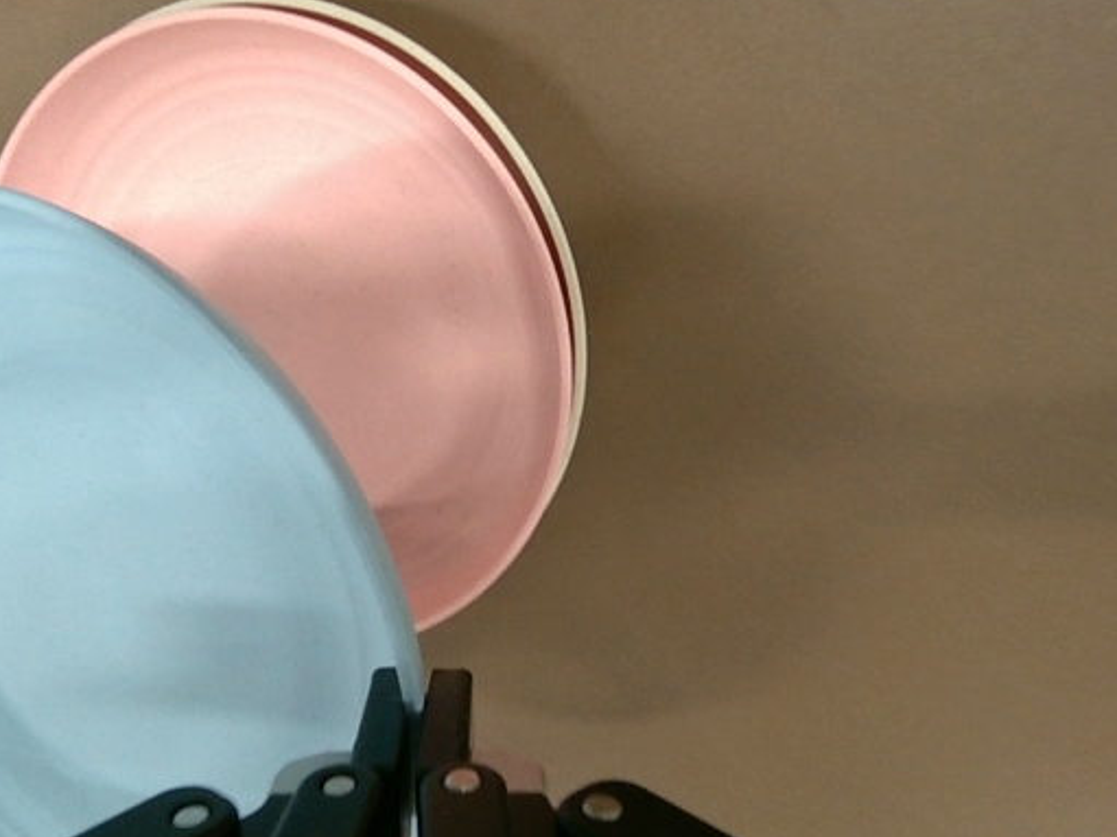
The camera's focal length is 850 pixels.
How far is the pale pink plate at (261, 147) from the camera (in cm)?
23.5
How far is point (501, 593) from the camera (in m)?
0.300
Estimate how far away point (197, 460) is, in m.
0.174
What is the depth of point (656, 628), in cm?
28.8
